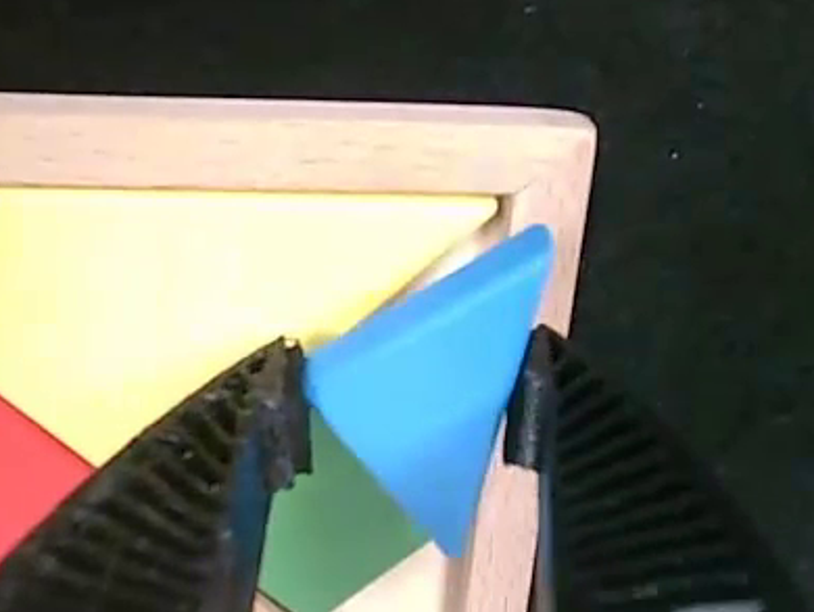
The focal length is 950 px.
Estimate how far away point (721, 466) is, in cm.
16.4
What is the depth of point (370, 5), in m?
0.124
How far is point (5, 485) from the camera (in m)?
0.145
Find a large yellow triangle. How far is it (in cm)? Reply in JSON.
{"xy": [94, 303], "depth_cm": 13.5}
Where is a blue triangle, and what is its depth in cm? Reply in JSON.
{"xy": [412, 387], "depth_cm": 11.9}
